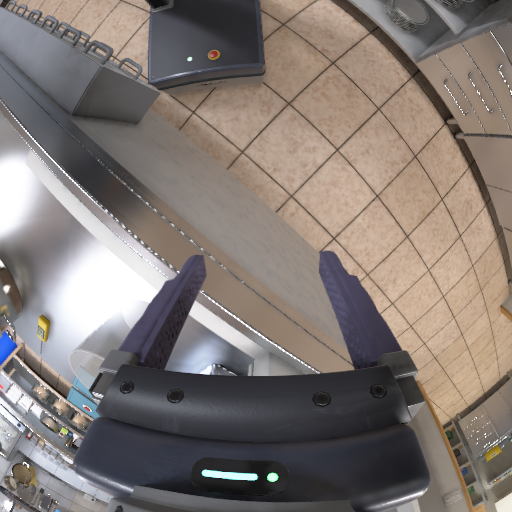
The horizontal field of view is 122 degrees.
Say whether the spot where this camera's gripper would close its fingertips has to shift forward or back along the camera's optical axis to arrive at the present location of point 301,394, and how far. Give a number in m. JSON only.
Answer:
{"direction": "back", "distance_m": 0.116}

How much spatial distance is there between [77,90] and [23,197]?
22.7 cm

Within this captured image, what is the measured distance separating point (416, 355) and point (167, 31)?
2.674m

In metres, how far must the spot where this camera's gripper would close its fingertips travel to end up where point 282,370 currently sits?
0.184

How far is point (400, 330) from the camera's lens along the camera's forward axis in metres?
1.494

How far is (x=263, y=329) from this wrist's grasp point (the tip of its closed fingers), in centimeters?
14.9

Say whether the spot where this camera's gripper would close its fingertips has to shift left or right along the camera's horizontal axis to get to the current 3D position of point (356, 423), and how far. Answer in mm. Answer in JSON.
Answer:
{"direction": "right", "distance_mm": 19}

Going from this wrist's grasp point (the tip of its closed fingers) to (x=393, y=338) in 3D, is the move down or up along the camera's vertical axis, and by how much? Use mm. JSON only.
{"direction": "down", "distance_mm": 26}

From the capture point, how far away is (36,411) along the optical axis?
1551 mm

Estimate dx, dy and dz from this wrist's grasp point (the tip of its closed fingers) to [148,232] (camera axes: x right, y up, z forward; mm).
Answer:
(-129, 33, 91)

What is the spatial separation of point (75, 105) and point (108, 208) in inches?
11.39

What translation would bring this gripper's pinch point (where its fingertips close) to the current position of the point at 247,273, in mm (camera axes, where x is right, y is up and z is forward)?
(-17, -22, 207)

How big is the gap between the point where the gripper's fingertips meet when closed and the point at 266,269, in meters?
0.296

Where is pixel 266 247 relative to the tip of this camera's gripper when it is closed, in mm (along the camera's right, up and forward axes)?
(21, 26, 400)

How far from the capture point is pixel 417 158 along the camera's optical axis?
1033mm

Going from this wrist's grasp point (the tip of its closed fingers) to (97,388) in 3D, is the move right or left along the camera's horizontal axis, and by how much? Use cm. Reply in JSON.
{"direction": "left", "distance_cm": 5.7}

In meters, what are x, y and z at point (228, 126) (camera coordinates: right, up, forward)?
(-0.133, 0.627, 1.042)

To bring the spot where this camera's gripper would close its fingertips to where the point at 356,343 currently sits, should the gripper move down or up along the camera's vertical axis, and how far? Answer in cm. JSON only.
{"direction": "down", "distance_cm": 3.0}

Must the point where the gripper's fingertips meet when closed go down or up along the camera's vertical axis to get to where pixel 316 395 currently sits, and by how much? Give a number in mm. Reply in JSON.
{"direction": "down", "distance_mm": 29}

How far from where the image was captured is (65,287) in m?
0.371
